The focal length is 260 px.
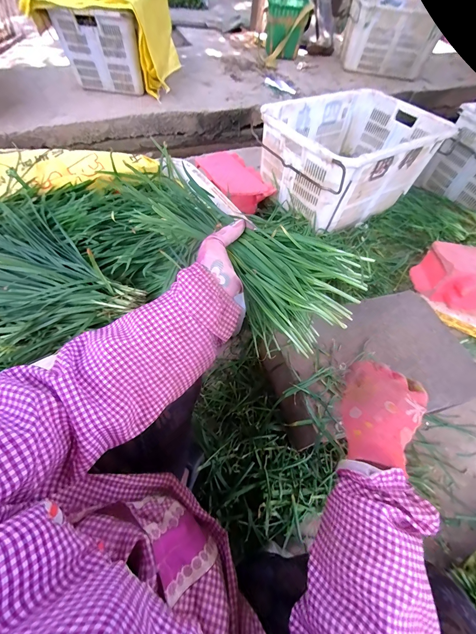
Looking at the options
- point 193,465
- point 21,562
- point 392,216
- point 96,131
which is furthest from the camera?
point 96,131

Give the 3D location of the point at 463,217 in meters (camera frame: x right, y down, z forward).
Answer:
(0.998, -0.438, 1.147)

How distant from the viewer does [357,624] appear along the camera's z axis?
0.22 metres

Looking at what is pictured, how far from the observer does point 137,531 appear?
0.27m

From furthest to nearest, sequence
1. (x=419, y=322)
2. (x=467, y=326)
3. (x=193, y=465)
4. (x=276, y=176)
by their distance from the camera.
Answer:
1. (x=276, y=176)
2. (x=467, y=326)
3. (x=419, y=322)
4. (x=193, y=465)

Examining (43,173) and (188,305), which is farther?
(43,173)

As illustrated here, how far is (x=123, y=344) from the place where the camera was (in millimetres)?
332

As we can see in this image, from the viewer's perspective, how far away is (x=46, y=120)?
132.2 cm

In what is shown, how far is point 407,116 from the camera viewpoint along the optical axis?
44.42 inches

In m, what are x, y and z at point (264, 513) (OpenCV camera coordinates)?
(0.059, 0.443, 0.584)

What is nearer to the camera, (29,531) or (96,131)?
(29,531)

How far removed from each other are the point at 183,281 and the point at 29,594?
0.28 m

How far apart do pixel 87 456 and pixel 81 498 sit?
89 millimetres

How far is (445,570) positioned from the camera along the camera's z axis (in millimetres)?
577

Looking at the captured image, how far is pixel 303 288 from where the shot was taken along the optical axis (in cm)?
35.1

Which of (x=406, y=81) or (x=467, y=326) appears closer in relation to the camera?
(x=467, y=326)

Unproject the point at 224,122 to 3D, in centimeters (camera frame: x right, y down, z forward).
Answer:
(-8.8, -123.0, 164.3)

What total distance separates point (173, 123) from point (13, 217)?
141.2 cm

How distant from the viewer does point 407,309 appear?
67.2 cm

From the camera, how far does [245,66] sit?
187.5 centimetres

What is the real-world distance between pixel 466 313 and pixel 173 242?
3.280 feet

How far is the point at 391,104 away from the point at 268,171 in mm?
640

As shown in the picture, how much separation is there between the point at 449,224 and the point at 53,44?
2.62 meters
